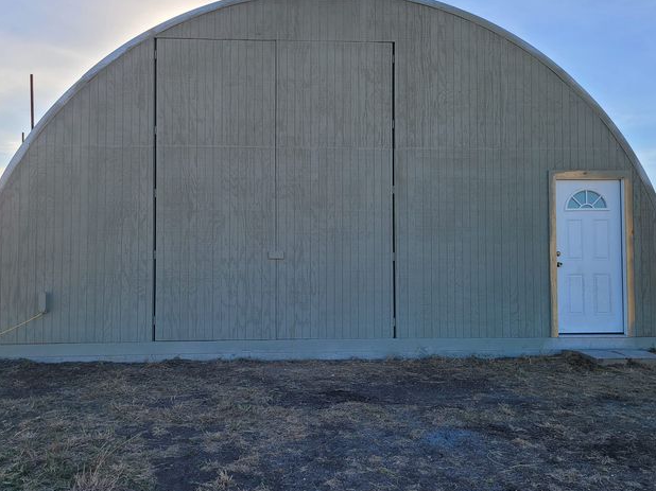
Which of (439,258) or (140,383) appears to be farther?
(439,258)

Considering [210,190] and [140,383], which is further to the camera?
[210,190]

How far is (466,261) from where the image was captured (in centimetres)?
742

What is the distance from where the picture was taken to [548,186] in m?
7.55

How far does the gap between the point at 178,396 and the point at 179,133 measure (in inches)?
144

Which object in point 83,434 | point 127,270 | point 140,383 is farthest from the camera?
point 127,270

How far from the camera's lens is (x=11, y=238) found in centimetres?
698

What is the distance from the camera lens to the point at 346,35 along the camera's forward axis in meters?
7.45

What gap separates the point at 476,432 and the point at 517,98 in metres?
5.16

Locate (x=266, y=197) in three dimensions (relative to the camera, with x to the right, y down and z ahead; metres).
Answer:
(-0.85, -0.66, 7.27)

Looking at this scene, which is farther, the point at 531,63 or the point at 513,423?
the point at 531,63

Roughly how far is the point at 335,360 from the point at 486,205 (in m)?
3.07

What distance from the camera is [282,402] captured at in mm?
5204

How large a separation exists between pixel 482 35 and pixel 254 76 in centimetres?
336

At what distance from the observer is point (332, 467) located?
3588 mm

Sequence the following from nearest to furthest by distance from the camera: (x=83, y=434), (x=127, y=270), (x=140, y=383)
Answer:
(x=83, y=434)
(x=140, y=383)
(x=127, y=270)

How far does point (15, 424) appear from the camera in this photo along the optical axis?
4.52m

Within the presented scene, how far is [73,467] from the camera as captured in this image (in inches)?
139

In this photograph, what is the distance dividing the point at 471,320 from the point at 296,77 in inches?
166

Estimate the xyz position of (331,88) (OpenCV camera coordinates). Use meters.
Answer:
(0.05, -2.23, 7.43)

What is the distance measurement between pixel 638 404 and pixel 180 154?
20.3 ft

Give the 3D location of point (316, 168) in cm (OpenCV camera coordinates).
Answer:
(-16, -109, 735)

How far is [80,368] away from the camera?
21.8 feet
